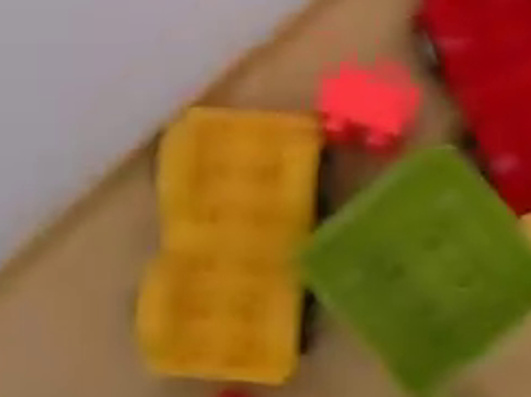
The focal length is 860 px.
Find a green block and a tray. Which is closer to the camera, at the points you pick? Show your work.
Green block: at (426, 264), depth ≈ 28.3 cm
Tray: at (31, 363), depth ≈ 31.8 cm
Comparison: 28.3 < 31.8
Closer to the camera: green block
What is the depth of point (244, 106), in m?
0.342
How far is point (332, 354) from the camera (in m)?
0.317
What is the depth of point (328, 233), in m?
0.283
